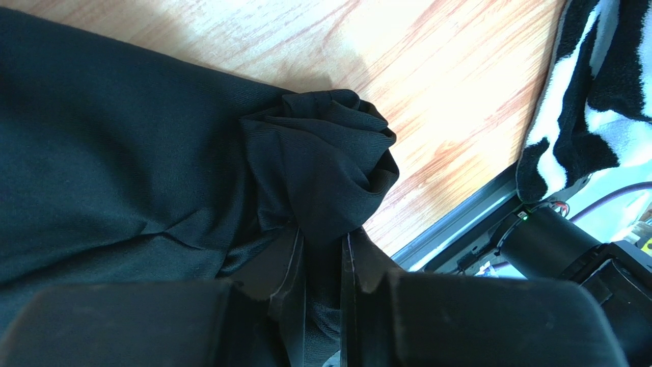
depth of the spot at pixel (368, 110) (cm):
14.6
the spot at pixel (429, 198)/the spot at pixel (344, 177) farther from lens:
spot at pixel (429, 198)
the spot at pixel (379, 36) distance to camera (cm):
13.8
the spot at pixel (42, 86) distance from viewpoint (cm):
9.4
